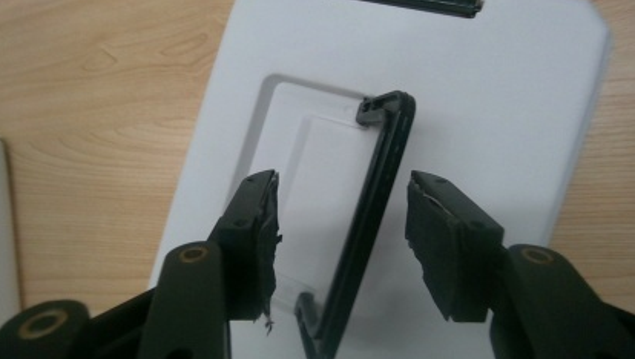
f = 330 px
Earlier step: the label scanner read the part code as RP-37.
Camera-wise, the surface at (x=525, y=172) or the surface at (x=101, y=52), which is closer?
The surface at (x=525, y=172).
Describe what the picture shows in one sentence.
Two dark gripper fingers reach over a white plastic object with a black handle, which lies on a light wood-grain surface.
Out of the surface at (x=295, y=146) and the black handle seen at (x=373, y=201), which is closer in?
The black handle seen at (x=373, y=201).
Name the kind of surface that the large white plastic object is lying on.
a light wood-grain surface
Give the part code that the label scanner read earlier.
RP-37
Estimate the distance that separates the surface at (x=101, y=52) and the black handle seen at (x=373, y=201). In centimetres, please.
23.3 cm.
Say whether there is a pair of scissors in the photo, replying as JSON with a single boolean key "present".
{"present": false}
